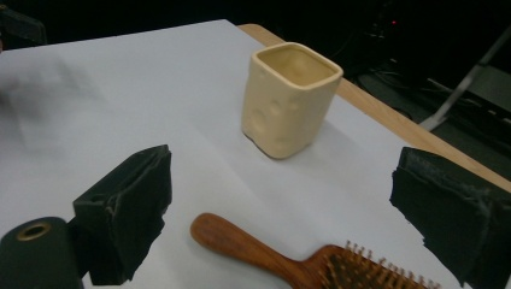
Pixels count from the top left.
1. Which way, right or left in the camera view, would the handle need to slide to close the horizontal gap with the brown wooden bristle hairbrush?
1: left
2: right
2: right
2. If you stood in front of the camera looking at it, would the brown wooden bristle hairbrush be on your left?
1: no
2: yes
2: yes
